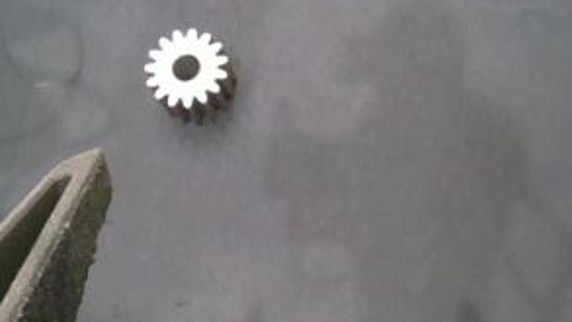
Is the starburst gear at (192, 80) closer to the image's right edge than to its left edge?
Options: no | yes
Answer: no
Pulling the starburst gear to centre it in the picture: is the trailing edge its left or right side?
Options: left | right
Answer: left
